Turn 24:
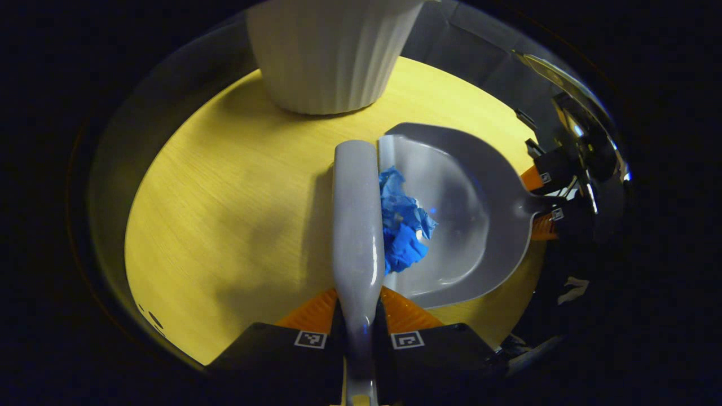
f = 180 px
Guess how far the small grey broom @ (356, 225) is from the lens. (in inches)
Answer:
Somewhere near 4.7 inches.
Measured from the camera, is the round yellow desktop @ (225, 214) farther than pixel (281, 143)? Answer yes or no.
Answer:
no
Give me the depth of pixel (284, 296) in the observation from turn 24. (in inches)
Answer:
It's roughly 6.1 inches from the lens.
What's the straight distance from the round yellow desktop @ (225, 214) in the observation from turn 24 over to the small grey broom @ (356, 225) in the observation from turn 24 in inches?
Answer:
Roughly 6.4 inches.
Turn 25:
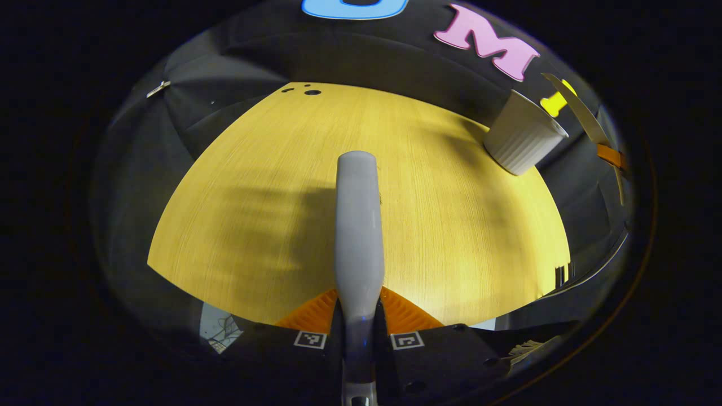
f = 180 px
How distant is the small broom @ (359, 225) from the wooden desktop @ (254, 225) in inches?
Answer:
Approximately 6.5 inches.
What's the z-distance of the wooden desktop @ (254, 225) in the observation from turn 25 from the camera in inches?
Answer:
8.2 inches from the camera.
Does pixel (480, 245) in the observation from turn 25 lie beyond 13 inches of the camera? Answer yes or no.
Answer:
no
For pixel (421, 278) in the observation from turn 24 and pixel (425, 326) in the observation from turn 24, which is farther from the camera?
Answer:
It would be pixel (421, 278) in the observation from turn 24.
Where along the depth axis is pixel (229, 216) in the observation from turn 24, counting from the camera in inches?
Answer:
Looks like 6.7 inches.
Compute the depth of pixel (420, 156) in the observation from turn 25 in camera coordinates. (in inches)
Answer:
It's 13.4 inches away.
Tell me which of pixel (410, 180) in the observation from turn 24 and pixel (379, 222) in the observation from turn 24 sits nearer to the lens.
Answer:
pixel (379, 222) in the observation from turn 24
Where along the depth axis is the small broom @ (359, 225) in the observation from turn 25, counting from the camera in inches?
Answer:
That's 4.8 inches.
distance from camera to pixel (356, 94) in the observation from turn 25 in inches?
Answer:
Its depth is about 19.0 inches.
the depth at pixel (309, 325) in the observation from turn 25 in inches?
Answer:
Approximately 3.1 inches.
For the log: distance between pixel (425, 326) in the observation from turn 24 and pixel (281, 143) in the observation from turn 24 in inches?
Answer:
About 9.7 inches apart.
